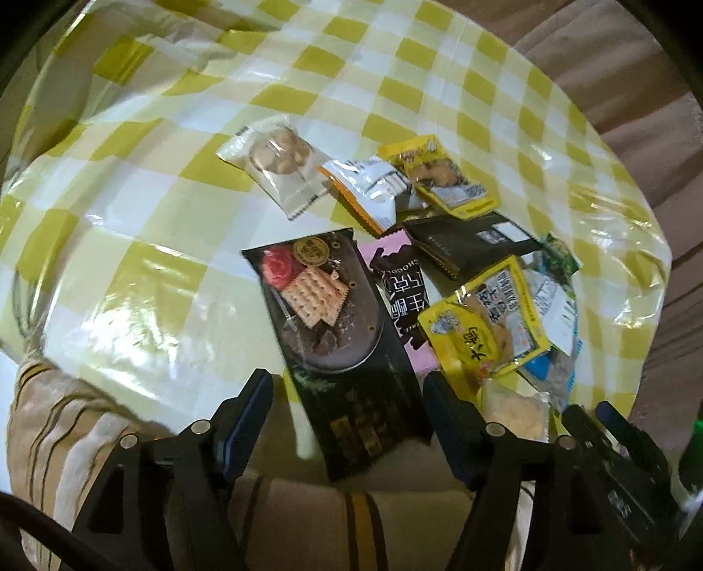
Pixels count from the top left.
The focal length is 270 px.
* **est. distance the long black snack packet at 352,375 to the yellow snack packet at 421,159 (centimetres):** 16
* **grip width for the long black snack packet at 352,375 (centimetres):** 6
